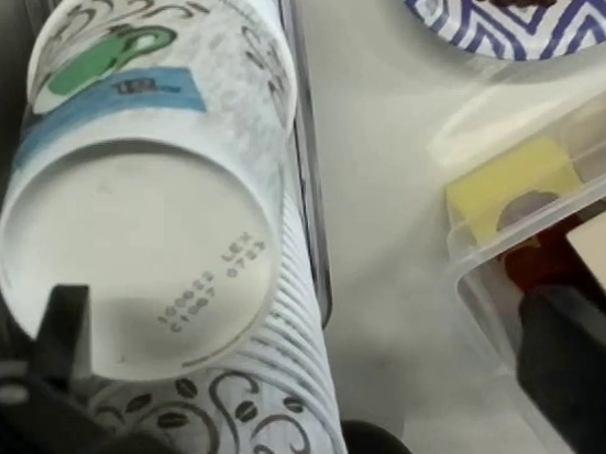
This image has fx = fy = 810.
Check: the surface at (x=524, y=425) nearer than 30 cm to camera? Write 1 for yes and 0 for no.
0
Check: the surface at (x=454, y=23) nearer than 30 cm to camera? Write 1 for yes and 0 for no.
0
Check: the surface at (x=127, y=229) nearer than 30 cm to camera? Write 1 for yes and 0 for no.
1
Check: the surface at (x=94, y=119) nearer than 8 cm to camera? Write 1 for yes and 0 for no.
0
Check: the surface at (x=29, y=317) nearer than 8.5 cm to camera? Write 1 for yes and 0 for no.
0
